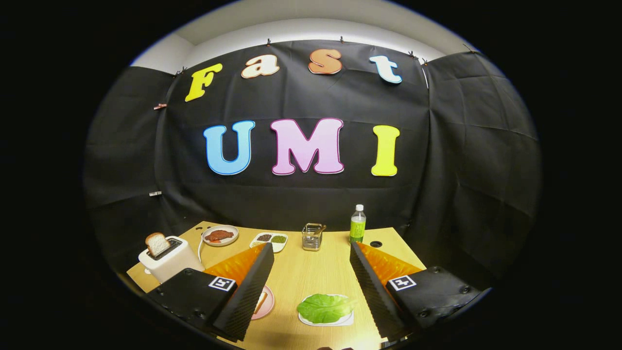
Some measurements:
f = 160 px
The nearer to the camera, of the divided dish located at <271, 237> and the green bottle located at <357, 225>, is the green bottle.
In camera coordinates, the worktop located at <301, 276> has a depth of 45.9 centimeters.
The image puts the point at <216, 126> at a depth of 75.2 centimeters.
